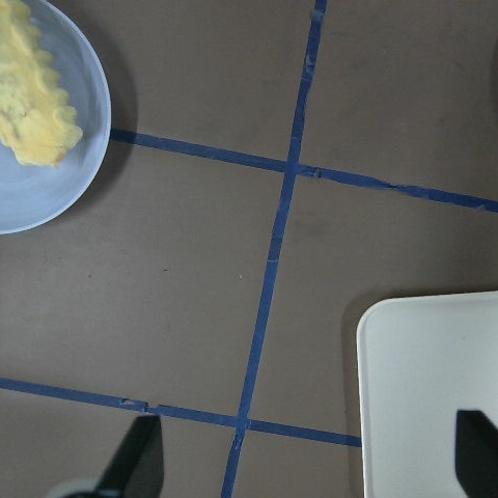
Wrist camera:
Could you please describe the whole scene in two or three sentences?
A brownish-grey surface is marked with a grid of blue lines. A pale round plate at the upper left holds a yellow item with a wavy edge, and a white, flat object with rounded corners is at the lower right. Two dark gripper fingers show at the bottom of the view.
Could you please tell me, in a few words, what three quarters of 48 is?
It is 36.
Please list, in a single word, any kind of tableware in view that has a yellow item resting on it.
Plate
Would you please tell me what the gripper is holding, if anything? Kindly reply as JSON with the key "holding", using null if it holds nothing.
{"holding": null}
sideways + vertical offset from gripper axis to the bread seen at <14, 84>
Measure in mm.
left: 205 mm, up: 158 mm
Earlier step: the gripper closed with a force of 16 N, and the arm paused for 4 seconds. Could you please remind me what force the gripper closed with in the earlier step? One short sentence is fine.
The gripper closed with a force of 16 N.
